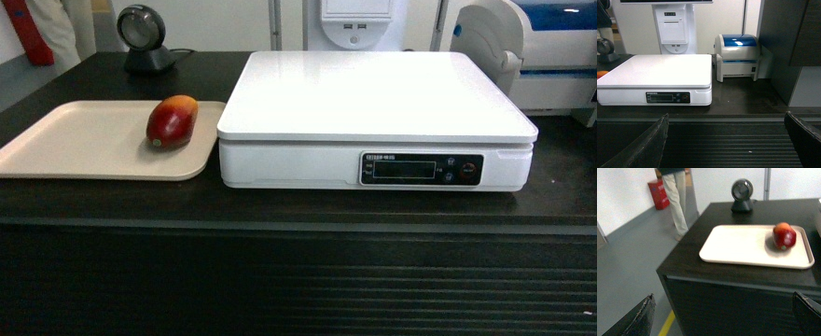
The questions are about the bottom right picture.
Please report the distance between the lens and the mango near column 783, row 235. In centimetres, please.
45.3 cm
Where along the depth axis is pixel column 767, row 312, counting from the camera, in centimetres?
43.5 cm
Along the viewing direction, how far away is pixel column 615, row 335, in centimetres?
6.7 cm
